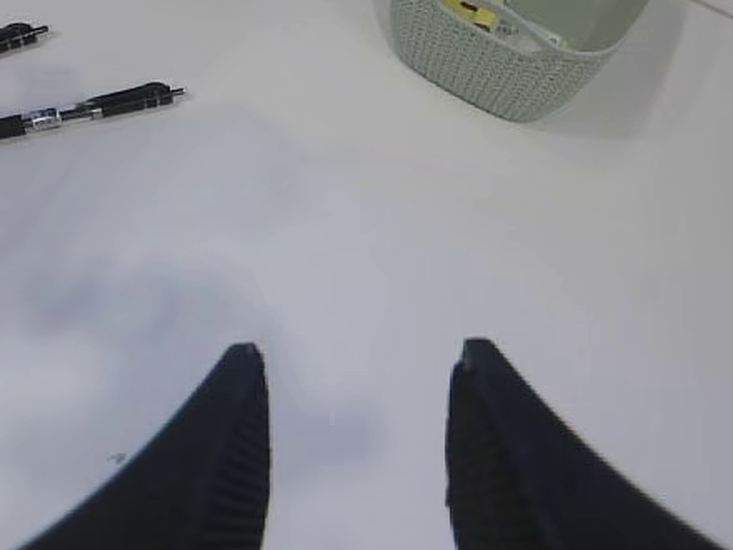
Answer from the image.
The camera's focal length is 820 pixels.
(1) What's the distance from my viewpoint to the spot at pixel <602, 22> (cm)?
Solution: 59.0 centimetres
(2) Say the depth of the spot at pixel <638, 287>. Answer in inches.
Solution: 20.0 inches
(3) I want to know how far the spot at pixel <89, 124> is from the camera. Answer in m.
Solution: 0.482 metres
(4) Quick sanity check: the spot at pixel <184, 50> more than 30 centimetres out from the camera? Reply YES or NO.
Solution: YES
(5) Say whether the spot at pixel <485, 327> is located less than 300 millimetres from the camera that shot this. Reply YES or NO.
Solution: NO
